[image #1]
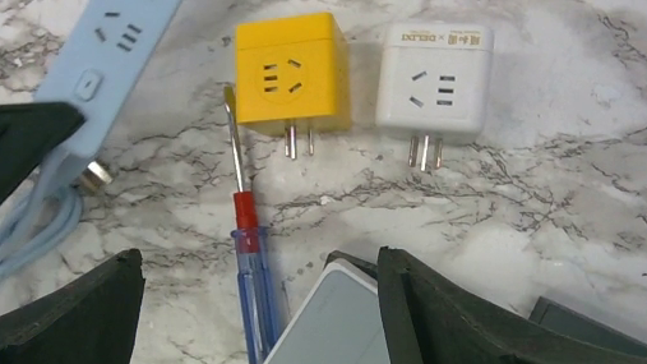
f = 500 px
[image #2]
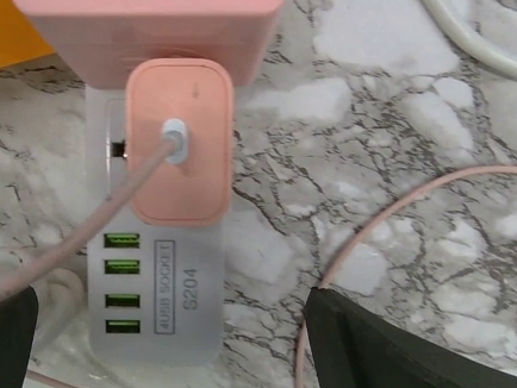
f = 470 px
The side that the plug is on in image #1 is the right.
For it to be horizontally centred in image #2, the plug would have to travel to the right.
